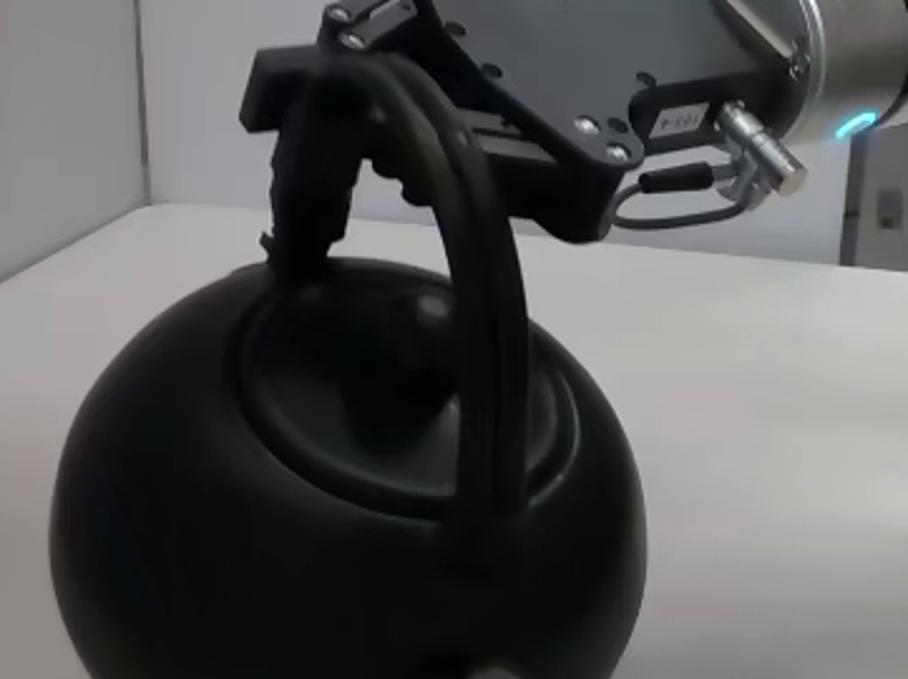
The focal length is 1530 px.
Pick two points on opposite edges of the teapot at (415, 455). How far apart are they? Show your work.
True span ≈ 11.9 cm
Edges: (78, 416), (638, 481)
Apparent span = √((638 − 78)² + (481 − 416)²) = 564 px
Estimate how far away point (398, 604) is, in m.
0.28
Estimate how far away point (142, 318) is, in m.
0.71
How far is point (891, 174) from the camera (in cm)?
194.0
